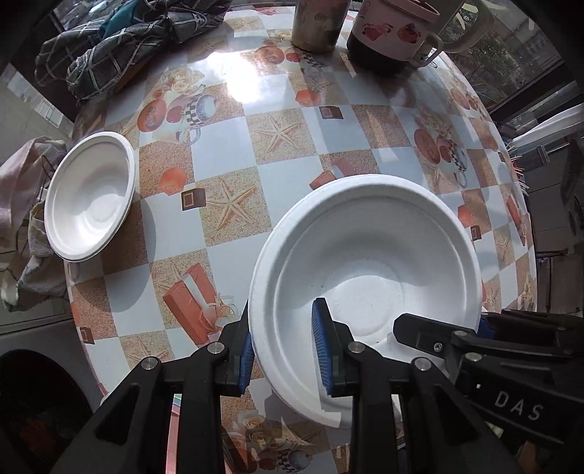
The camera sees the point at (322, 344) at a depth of 8.2 cm.
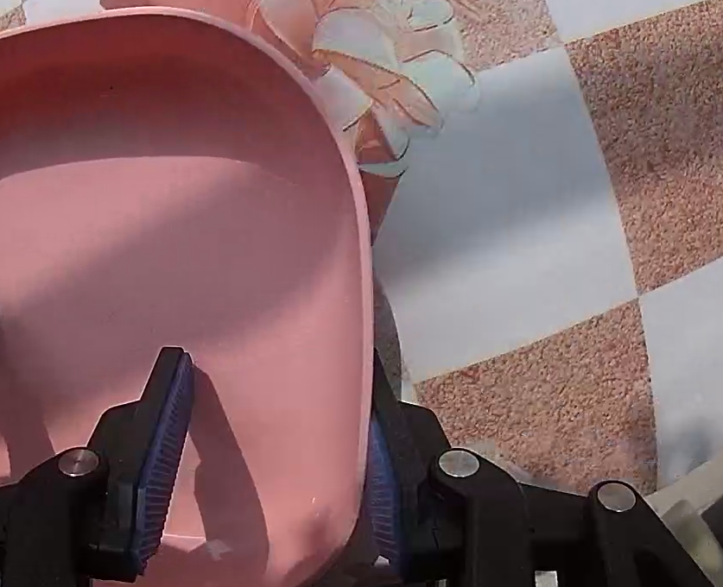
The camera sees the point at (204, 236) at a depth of 11.9 cm.
